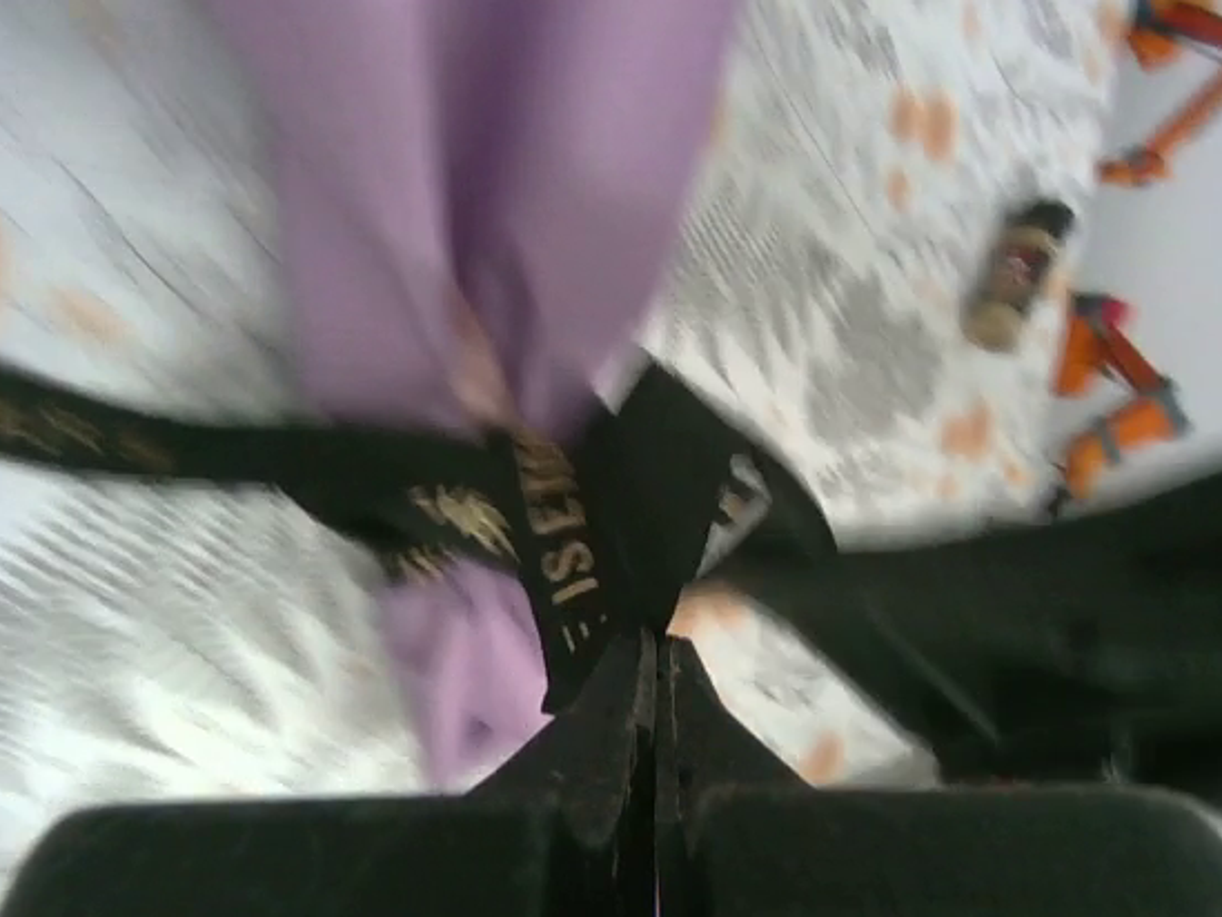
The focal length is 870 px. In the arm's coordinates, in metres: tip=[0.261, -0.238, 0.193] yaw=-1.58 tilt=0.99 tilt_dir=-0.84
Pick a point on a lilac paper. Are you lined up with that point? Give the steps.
Lilac paper: pixel (490, 150)
Spot straight below the gripper: (217, 489)
Gap right in the picture ≈ 0.072 m
Gap up in the picture ≈ 0.100 m
Picture right, in the arm's axes = (cos(yaw), sin(yaw)) = (cos(-1.58), sin(-1.58)) = (-0.009, -1.000)
Picture up, in the arm's axes = (-sin(yaw), cos(yaw)) = (1.000, -0.009)
Move = gap right × picture right + gap up × picture up = 0.072 × (-0.009, -1.000) + 0.100 × (1.000, -0.009) = (0.099, -0.073) m
New position = tip + move = (0.261, -0.238) + (0.099, -0.073) = (0.360, -0.311) m
Length of the move = √(0.099² + (-0.073)²) = 0.123 m
Lined up (within 0.02 m)? 0.123 ≥ 0.02, so no
